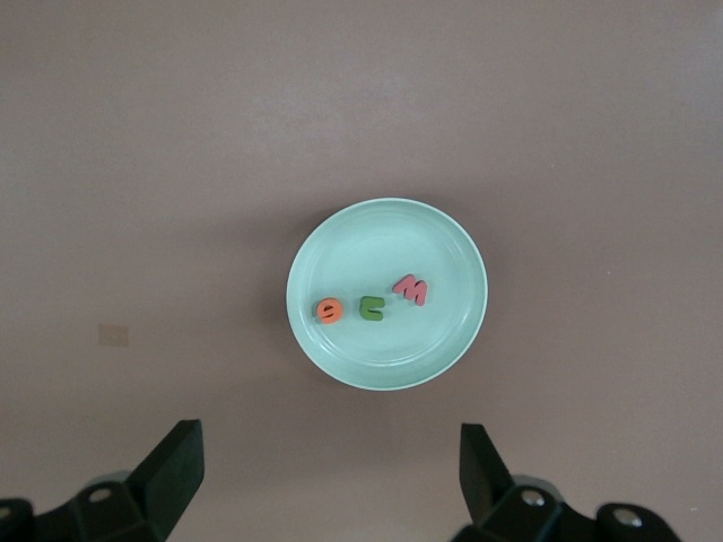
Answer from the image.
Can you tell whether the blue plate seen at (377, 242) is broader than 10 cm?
yes
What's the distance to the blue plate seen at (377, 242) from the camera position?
44.0 cm
